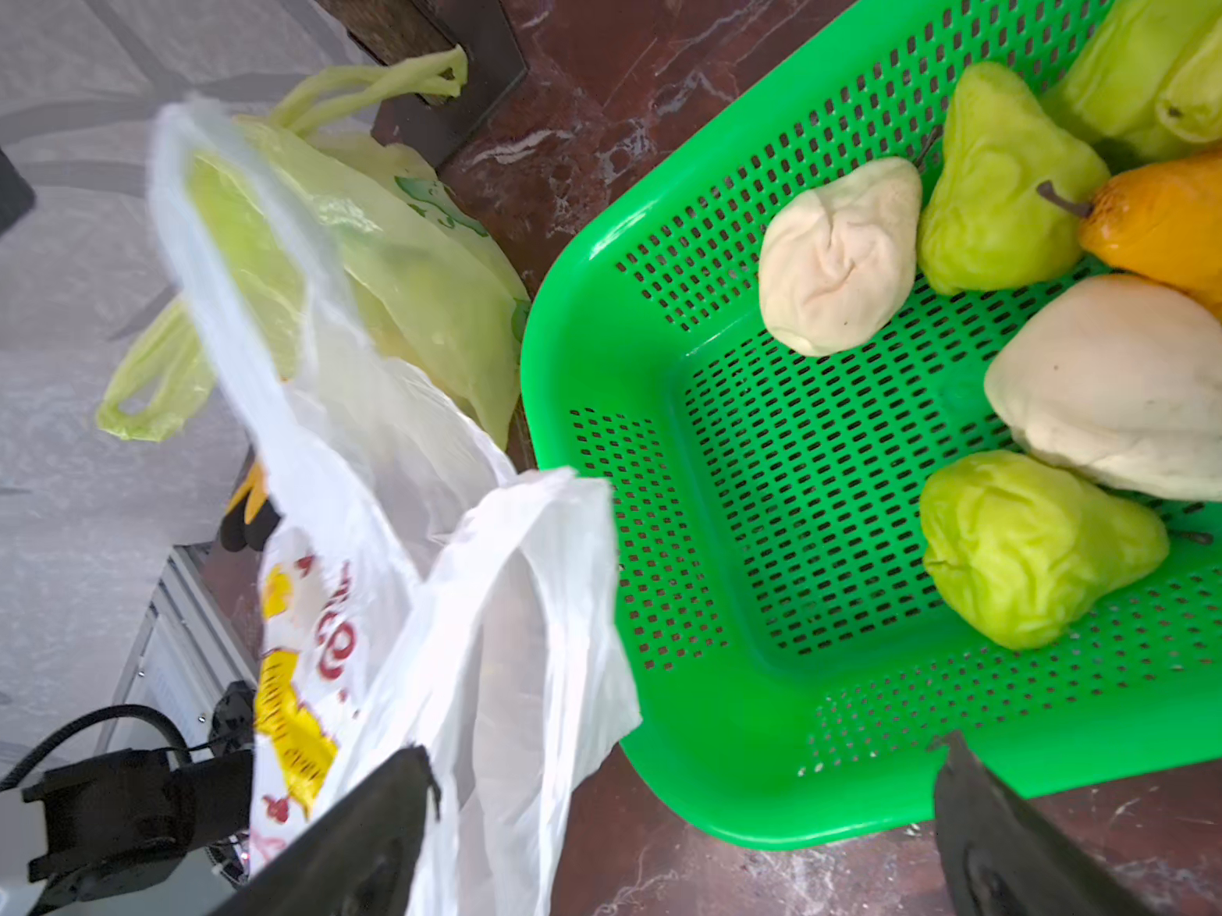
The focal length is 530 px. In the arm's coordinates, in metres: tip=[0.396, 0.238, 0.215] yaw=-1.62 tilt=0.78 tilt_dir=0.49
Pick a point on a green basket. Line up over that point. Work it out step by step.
Green basket: pixel (811, 668)
Going straight down, the gripper lands at: (854, 644)
Gap right in the image ≈ -0.022 m
Gap up in the image ≈ -0.012 m
Image right, in the arm's axes = (cos(yaw), sin(yaw)) = (cos(-1.62), sin(-1.62)) = (-0.049, -0.999)
Image up, in the arm's axes = (-sin(yaw), cos(yaw)) = (0.999, -0.049)
Move = gap right × image right + gap up × image up = -0.022 × (-0.049, -0.999) + (-0.012) × (0.999, -0.049) = (-0.011, 0.023) m
Target = tip + move = (0.396, 0.238) + (-0.011, 0.023) = (0.385, 0.261) m
Distance to move = √((-0.011)² + 0.023²) = 0.025 m
Lined up before moving (within 0.02 m)? 0.025 ≥ 0.02, so no
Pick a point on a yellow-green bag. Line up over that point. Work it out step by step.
Yellow-green bag: pixel (441, 297)
Going straight down, the gripper lands at: (854, 644)
Gap right in the image ≈ -0.212 m
Gap up in the image ≈ 0.184 m
Image right, in the arm's axes = (cos(yaw), sin(yaw)) = (cos(-1.62), sin(-1.62)) = (-0.049, -0.999)
Image up, in the arm's axes = (-sin(yaw), cos(yaw)) = (0.999, -0.049)
Move = gap right × image right + gap up × image up = -0.212 × (-0.049, -0.999) + 0.184 × (0.999, -0.049) = (0.194, 0.203) m
Target = tip + move = (0.396, 0.238) + (0.194, 0.203) = (0.590, 0.441) m
Distance to move = √(0.194² + 0.203²) = 0.281 m
Lined up before moving (within 0.02 m)? 0.281 ≥ 0.02, so no
